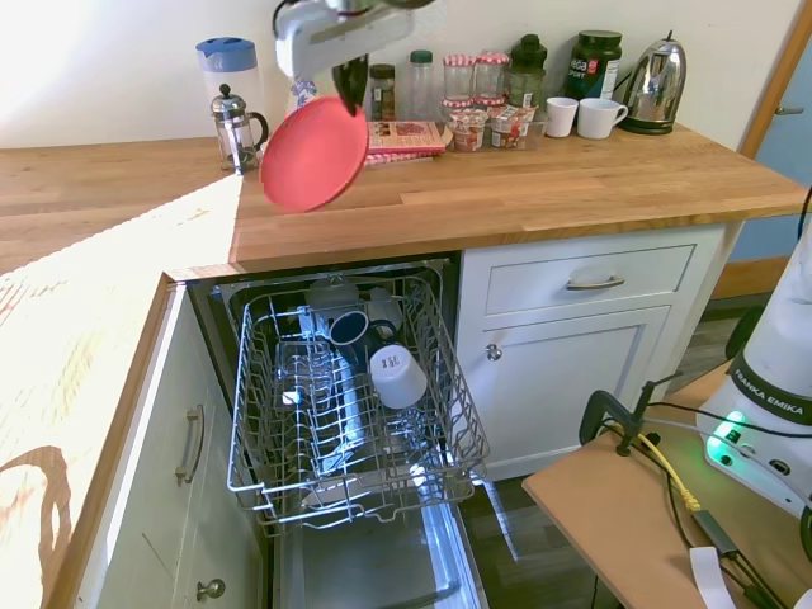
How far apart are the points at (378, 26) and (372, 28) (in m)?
0.010
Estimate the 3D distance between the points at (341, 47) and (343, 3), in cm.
6.7
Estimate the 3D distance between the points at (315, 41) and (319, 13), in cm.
3.3
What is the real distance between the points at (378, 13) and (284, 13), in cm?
13.1
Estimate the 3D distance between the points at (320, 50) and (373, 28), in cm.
8.3
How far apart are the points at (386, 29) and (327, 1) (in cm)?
10.9
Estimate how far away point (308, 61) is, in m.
0.636
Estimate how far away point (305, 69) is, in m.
0.640
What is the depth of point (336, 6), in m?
0.593
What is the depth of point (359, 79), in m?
0.719
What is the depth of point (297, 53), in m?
0.618
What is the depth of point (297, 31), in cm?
59.7
